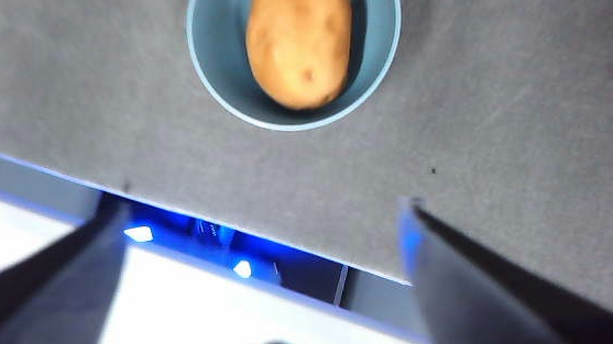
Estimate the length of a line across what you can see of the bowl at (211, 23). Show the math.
Real size: about 12.1 cm
Edge pixels: (186, 21), (401, 21)
Apparent size = 401 - 186 = 215 px
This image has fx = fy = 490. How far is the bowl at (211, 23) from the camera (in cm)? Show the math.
Depth = focal length * real size / apparent size = 490 * 12.1 / 215 = 27.6 cm
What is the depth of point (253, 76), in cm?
30.6
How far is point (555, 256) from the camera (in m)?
0.300
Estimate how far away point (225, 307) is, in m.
0.337
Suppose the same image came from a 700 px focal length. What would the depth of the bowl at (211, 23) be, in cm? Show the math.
Depth = focal length * real size / apparent size = 700 * 12.1 / 215 = 39.4 cm
